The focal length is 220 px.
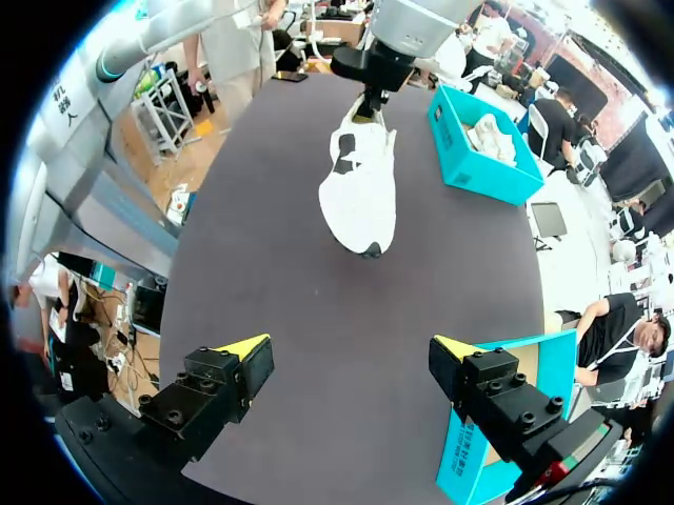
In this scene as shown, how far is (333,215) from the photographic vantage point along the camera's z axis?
1.010 feet

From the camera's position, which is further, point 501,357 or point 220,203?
point 220,203

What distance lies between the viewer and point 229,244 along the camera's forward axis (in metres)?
0.422

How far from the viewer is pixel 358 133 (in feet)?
0.999

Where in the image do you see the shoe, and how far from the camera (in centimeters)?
[360, 179], 29.6 centimeters

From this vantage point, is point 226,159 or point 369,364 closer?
point 369,364

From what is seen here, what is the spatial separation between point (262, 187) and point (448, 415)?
0.660m

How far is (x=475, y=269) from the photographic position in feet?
1.526

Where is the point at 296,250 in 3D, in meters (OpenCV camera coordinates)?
(-0.112, -0.016, 0.434)

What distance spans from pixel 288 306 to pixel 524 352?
466 mm

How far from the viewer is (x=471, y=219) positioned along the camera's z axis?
51.2 centimetres

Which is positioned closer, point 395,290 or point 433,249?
point 395,290

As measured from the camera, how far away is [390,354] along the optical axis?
1.273ft

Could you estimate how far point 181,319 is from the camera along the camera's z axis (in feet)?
1.165

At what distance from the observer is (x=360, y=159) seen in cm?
30.0

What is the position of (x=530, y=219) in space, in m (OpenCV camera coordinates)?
(1.220, -0.272, 1.145)

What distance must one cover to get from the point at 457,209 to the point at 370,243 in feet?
1.158

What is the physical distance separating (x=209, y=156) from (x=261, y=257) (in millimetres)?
1631
